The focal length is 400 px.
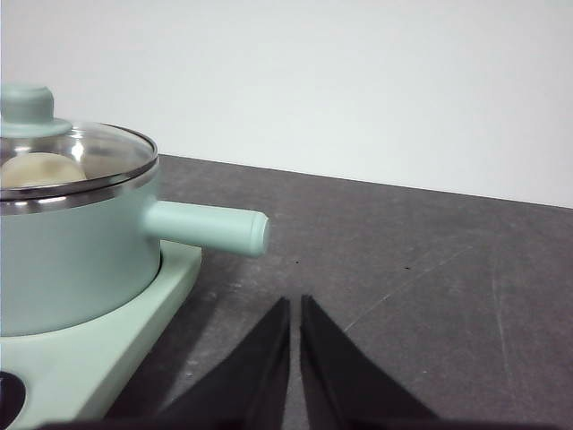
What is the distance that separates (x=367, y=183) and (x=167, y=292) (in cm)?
49.9

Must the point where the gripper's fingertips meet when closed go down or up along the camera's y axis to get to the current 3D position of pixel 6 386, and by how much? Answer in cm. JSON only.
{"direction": "down", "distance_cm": 5.7}

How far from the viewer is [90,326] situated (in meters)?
0.254

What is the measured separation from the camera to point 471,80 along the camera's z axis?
2.120ft

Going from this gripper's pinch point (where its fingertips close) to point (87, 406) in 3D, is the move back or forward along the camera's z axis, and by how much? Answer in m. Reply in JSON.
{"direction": "forward", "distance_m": 0.085}

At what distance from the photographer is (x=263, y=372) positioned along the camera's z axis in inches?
3.14

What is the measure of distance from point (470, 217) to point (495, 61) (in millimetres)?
246

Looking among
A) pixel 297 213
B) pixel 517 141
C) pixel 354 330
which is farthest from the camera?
pixel 517 141

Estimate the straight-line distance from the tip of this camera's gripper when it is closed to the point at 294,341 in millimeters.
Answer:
226

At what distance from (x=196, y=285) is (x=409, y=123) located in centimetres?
46.7

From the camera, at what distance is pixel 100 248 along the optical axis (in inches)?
9.69

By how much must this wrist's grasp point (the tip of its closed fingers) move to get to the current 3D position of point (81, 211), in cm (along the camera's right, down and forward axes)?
(-12.0, -3.1, 10.6)

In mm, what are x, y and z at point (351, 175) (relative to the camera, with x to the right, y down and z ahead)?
(105, -70, 734)

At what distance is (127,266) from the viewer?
269mm

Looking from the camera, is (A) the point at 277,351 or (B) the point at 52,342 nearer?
(A) the point at 277,351

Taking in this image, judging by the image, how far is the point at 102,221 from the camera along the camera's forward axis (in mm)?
240

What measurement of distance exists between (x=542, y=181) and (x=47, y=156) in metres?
0.722

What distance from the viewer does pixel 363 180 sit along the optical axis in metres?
0.736

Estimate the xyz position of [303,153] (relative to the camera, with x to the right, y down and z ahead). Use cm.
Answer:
(1.9, -10.9, 73.2)

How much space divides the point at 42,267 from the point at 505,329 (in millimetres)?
377

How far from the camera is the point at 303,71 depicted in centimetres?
67.8

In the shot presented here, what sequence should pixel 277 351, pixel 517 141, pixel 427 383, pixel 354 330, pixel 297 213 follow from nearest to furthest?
pixel 277 351 < pixel 427 383 < pixel 354 330 < pixel 297 213 < pixel 517 141

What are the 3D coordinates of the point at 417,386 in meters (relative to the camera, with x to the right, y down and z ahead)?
(0.093, 0.130, 0.305)

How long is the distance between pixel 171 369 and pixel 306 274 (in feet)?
0.577

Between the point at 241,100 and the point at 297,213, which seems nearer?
the point at 297,213

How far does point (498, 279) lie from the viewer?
45.9 cm
